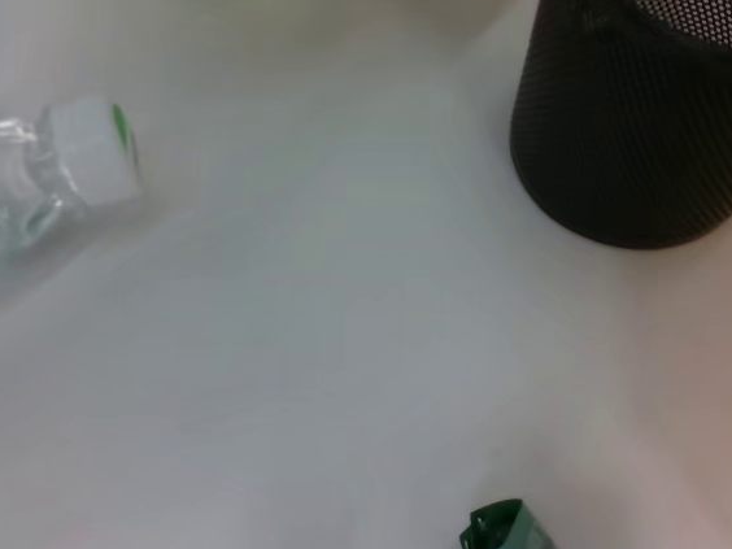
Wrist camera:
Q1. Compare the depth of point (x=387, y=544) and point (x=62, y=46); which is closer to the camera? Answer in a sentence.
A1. Point (x=387, y=544) sits closer.

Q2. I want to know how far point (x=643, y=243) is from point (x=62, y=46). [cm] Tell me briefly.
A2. 21.4 cm

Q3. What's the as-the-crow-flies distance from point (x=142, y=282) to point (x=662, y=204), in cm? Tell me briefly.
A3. Close to 16.1 cm.

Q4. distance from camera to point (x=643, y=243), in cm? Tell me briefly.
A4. Roughly 24.6 cm from the viewpoint.

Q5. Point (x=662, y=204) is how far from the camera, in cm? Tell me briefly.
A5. Estimated at 22.3 cm.

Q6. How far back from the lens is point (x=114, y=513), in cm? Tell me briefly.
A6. Approximately 23.1 cm.

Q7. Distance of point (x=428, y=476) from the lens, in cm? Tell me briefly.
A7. 23.0 cm.

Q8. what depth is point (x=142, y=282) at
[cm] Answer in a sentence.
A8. I'd say 25.5 cm.

